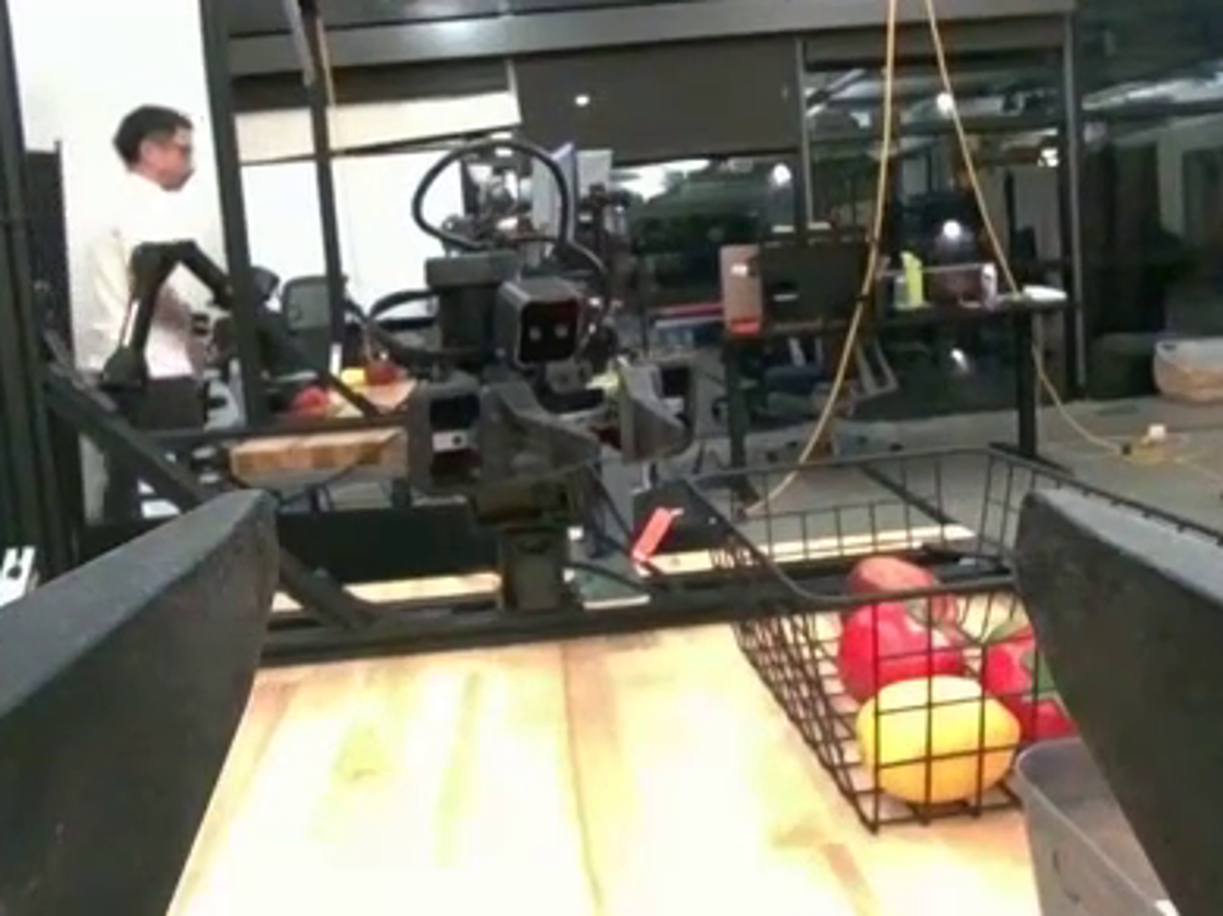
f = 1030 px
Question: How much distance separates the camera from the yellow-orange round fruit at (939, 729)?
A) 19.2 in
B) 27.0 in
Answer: A) 19.2 in

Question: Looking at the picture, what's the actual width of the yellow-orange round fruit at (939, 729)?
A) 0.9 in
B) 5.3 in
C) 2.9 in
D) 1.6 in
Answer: C) 2.9 in

